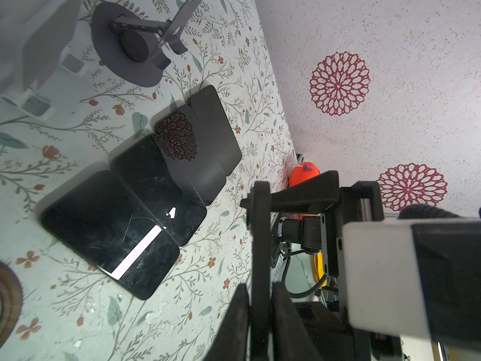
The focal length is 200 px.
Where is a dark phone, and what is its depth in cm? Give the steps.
Location: (98, 220)
Edge pixels: (68, 193), (169, 270)
Apparent size = sqrt((169 - 68)^2 + (270 - 193)^2) = 127 px
Physical size ≈ 14.4 cm
Distance = focal length * physical size / apparent size = 200 * 14.4 / 127 = 22.7 cm
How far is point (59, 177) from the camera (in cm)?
19.1
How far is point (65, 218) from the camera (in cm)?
18.7
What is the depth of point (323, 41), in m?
0.56
